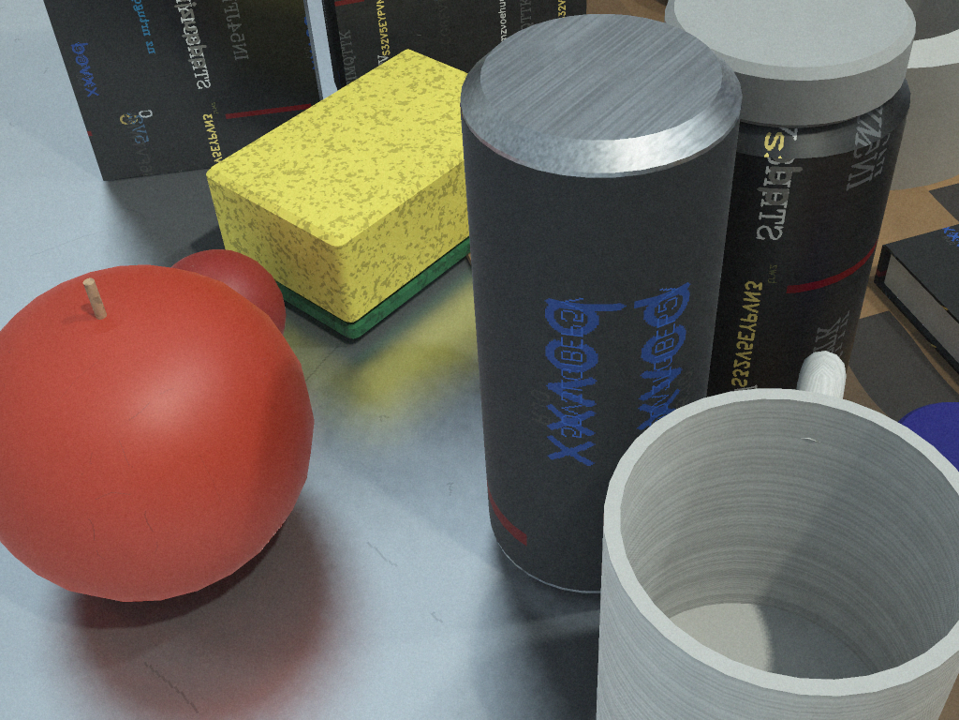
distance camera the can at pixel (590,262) 21.7 centimeters
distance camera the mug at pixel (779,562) 27.3 centimeters
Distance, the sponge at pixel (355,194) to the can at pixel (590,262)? 15.3 centimeters
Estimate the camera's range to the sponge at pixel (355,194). 35.5 centimeters
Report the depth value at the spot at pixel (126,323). 26.5 centimeters
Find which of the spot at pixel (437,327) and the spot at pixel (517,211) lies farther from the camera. the spot at pixel (437,327)
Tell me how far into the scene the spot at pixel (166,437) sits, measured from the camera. 25.5 centimeters
